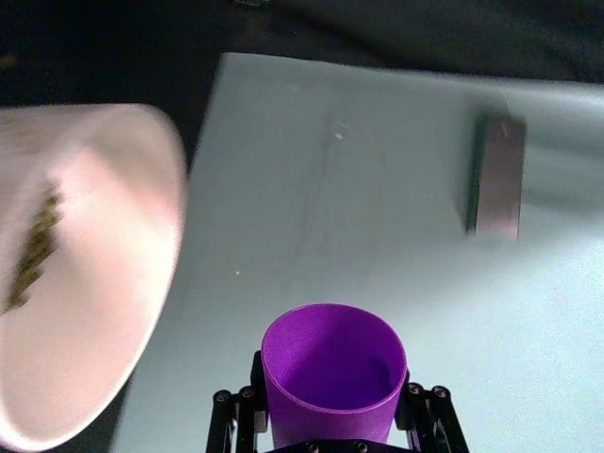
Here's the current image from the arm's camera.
[INFO] distance pixel (71, 429) to the cup near (331, 377): 10.5 centimetres
[INFO] distance pixel (144, 85) to pixel (547, 271): 80.3 centimetres
[INFO] distance pixel (32, 152) to pixel (141, 298): 12.5 centimetres
[INFO] distance pixel (114, 180) to pixel (190, 363): 58.3 centimetres
[INFO] distance camera to pixel (32, 152): 10.1 centimetres
